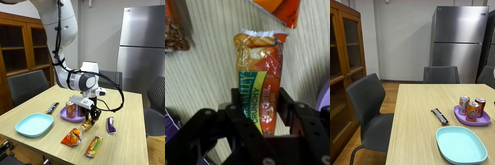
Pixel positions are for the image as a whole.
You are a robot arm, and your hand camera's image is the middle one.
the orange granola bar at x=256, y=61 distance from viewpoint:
14.8 centimetres
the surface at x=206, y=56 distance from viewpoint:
19.4 centimetres
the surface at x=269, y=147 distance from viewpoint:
8.1 centimetres
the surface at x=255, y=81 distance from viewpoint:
15.3 centimetres
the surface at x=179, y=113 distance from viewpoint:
21.4 centimetres
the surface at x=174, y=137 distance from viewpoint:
9.1 centimetres
